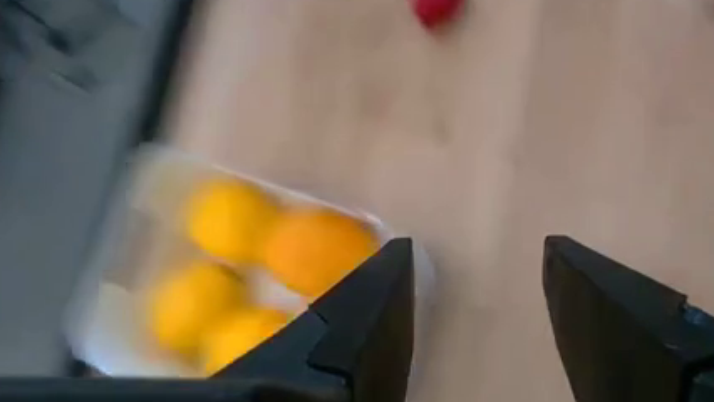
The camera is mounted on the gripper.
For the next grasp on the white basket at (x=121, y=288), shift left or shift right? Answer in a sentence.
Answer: The white basket at (x=121, y=288) lies to the gripper's left.
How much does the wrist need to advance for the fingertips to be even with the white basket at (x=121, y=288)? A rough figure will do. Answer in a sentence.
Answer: The approach-axis offset between the TCP and the white basket at (x=121, y=288) is 20 centimetres.
